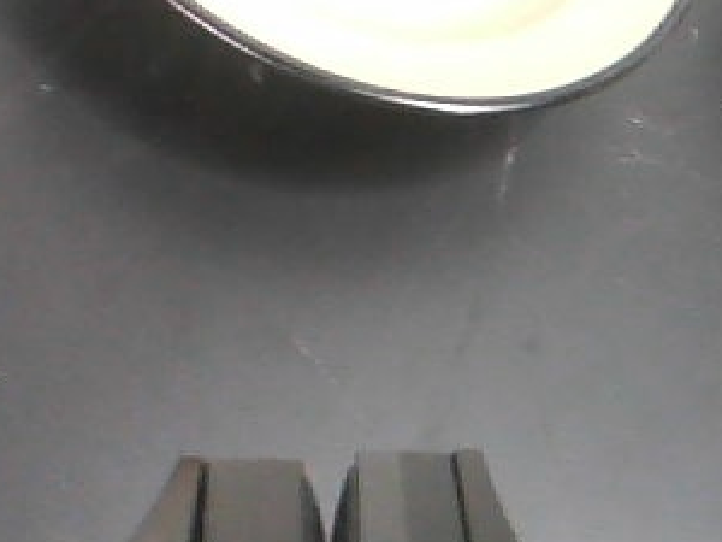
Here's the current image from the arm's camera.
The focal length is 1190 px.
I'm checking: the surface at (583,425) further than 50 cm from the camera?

no

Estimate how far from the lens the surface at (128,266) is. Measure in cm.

That's 33.7 cm.

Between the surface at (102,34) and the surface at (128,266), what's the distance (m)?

Somewhere around 0.083 m.

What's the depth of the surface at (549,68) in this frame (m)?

Estimated at 0.347 m.

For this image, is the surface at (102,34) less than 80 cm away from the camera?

yes

